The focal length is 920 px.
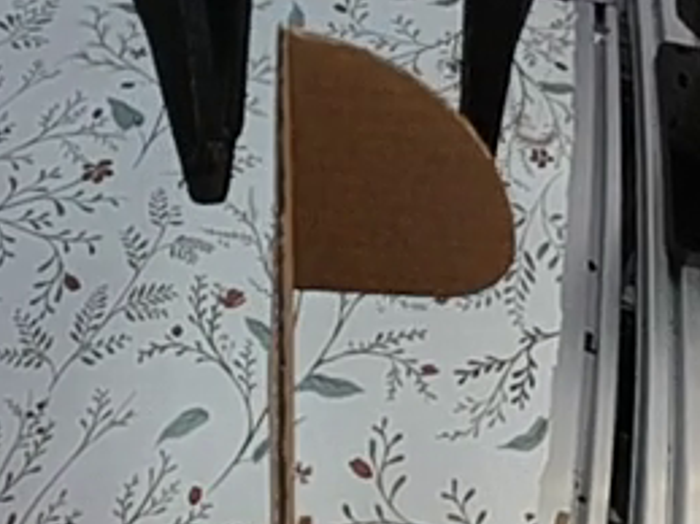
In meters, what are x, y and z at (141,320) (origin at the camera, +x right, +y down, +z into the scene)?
(-0.098, 0.029, 0.432)

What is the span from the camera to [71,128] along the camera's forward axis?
51.4 cm

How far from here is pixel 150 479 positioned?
378 millimetres

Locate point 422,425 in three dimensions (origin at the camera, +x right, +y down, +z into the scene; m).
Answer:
(0.033, 0.073, 0.408)

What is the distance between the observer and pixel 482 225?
0.163 m

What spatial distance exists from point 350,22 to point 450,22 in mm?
70

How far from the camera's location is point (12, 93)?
53.0cm

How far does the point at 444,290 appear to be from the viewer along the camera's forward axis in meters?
0.173

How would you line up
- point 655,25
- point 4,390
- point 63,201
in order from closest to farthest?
point 4,390 → point 63,201 → point 655,25

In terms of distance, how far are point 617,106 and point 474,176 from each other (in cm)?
46.3

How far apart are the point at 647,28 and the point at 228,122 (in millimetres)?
527

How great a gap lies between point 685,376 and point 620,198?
0.129m

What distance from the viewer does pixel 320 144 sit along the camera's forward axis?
151mm

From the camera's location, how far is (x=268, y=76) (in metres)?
0.560

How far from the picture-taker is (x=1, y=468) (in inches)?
14.68

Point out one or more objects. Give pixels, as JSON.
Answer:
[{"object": "edge-on panel", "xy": [285, 363]}]

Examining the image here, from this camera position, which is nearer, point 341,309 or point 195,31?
point 195,31

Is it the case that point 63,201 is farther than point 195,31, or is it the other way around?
point 63,201
